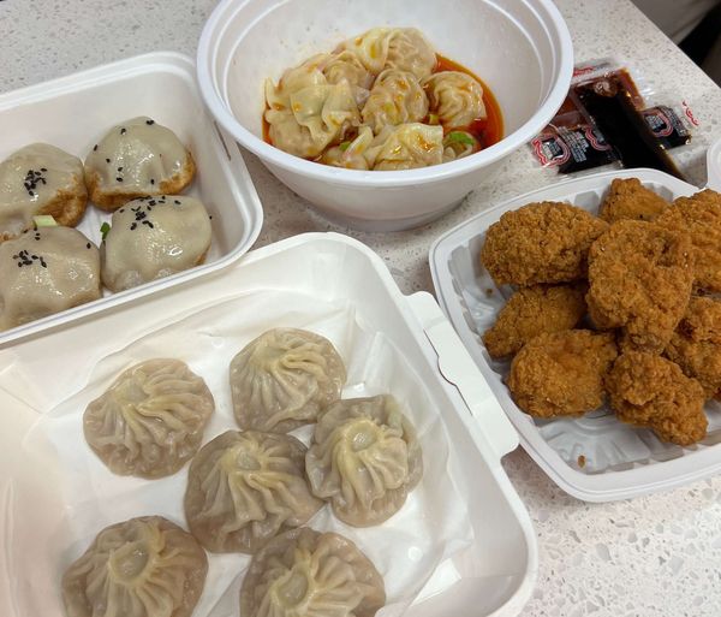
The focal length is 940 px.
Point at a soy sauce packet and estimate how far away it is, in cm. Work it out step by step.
Position in the image: (612, 124)
Opposite edges: (530, 142), (695, 119)
Apparent size = √((695 − 530)² + (142 − 119)²) = 167 px
Physical size ≈ 9.1 cm
Distance from the camera = focal length × physical size / apparent size = 940 × 9.1 / 167 = 51.2 cm
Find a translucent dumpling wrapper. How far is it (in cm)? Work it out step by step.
Position in the image: (248, 490)
Opposite edges: (189, 524), (304, 457)
Apparent size = √((304 − 189)² + (524 − 457)²) = 133 px
Physical size ≈ 5.7 cm
Distance from the camera = focal length × physical size / apparent size = 940 × 5.7 / 133 = 40.3 cm
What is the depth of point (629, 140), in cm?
50.4
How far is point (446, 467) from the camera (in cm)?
39.5
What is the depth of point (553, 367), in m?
0.404
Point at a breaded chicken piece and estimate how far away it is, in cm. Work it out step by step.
Position in the image: (639, 283)
Opposite edges: (639, 350), (641, 221)
Apparent size = √((641 − 639)² + (350 − 221)²) = 129 px
Physical size ≈ 5.4 cm
Distance from the camera = focal length × physical size / apparent size = 940 × 5.4 / 129 = 39.3 cm
